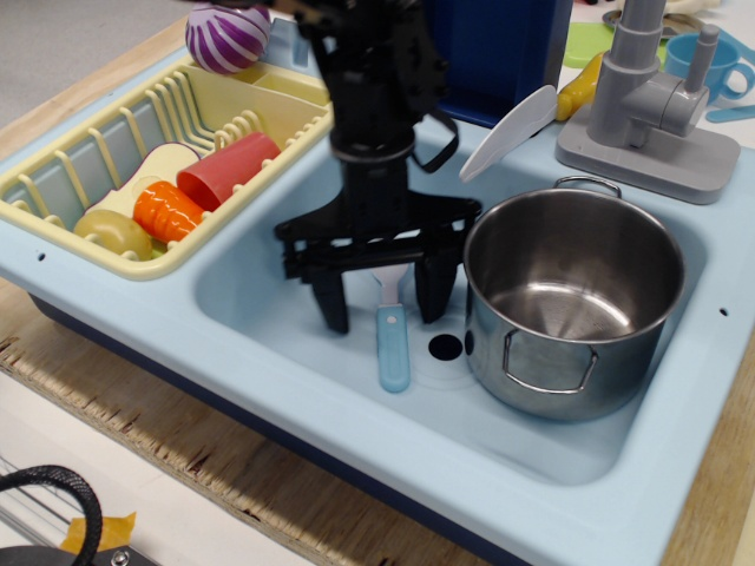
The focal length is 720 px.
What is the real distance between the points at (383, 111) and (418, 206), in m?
0.070
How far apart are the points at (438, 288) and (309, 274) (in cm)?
6.6
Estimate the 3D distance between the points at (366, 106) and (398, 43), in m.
0.034
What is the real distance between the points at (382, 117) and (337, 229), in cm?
6.7
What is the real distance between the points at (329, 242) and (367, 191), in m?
0.050
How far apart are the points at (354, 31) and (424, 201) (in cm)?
12.3
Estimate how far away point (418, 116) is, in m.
0.308
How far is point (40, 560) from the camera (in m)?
0.267
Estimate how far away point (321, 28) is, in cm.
26.4
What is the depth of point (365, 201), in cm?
33.2
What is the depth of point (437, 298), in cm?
37.5
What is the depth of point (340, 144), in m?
0.320
